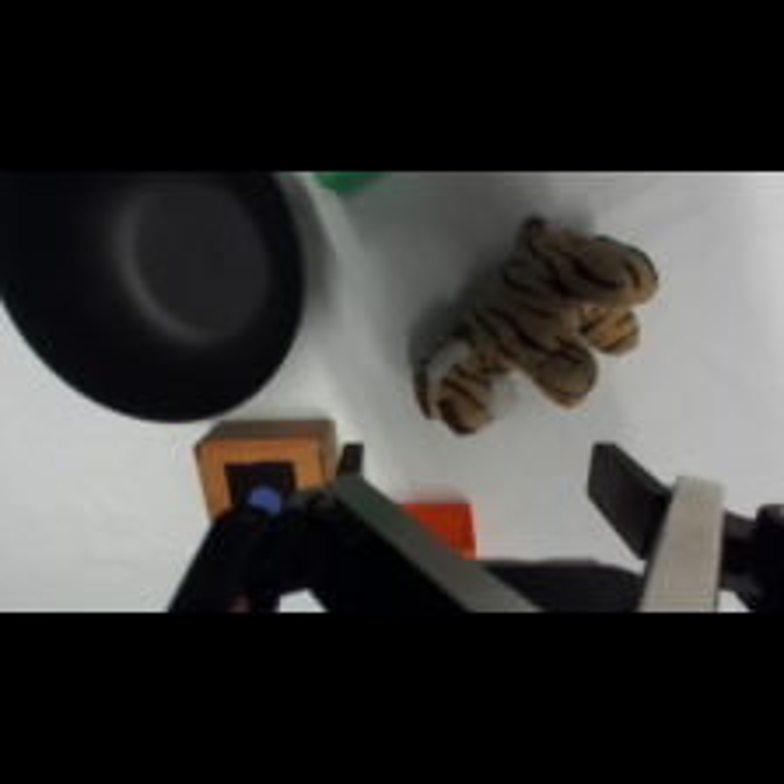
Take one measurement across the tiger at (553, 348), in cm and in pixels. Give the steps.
Real size ≈ 7.5 cm
Opposite edges: (481, 293), (595, 380)
Apparent size = √((595 − 481)² + (380 − 293)²) = 143 px
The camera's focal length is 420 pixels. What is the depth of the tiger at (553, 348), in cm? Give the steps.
Distance from the camera = focal length × real size / apparent size = 420 × 7.5 / 143 = 22.0 cm
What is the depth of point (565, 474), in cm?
30.6
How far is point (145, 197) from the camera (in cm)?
26.7
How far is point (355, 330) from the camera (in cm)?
28.6
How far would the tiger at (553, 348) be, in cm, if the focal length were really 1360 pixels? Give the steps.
Distance from the camera = focal length × real size / apparent size = 1360 × 7.5 / 143 = 71.3 cm
